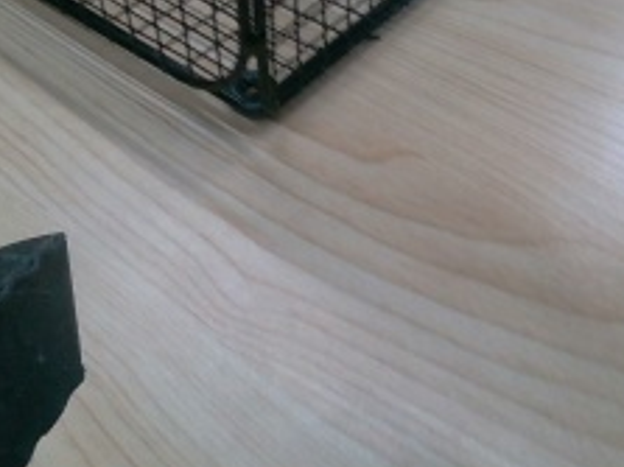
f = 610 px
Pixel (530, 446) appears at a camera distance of 14.0 cm.
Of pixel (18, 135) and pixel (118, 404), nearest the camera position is pixel (118, 404).
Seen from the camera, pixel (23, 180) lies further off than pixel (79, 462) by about 4.5 cm.
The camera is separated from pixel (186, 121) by 19.6 cm.
